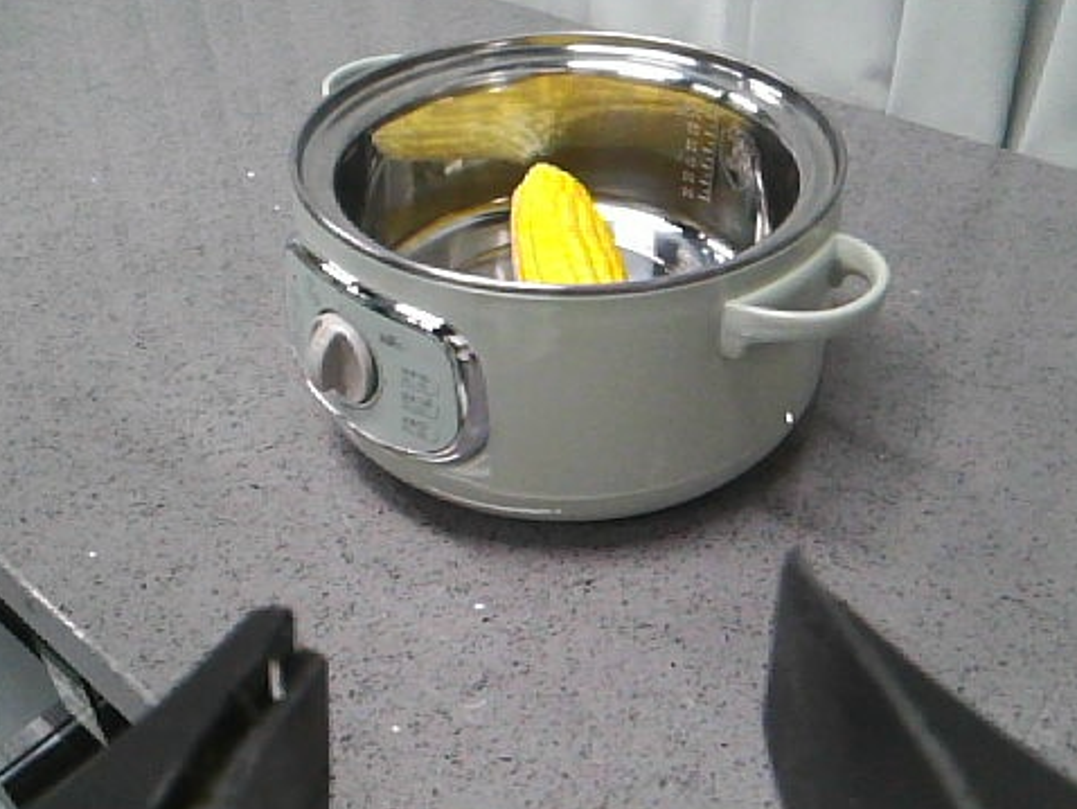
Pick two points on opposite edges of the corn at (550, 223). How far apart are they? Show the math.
True span ≈ 4.5 cm
Edges: (512, 223), (604, 223)
Span in the image = 604 - 512 = 92 px
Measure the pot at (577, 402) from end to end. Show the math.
True span ≈ 23.6 cm
Edges: (289, 277), (888, 277)
Span in the image = 888 - 289 = 599 px
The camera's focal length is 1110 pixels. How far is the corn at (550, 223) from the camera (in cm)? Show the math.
Depth = focal length * true span / span in the image = 1110 * 4.5 / 92 = 54.3 cm
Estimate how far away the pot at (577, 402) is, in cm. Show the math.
Depth = focal length * true span / span in the image = 1110 * 23.6 / 599 = 43.7 cm
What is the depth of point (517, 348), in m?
0.404
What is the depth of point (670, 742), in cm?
40.0
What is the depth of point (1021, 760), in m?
0.080
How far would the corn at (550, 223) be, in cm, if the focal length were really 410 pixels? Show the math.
Depth = focal length * true span / span in the image = 410 * 4.5 / 92 = 20.1 cm
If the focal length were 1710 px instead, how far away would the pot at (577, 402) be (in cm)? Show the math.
Depth = focal length * true span / span in the image = 1710 * 23.6 / 599 = 67.4 cm
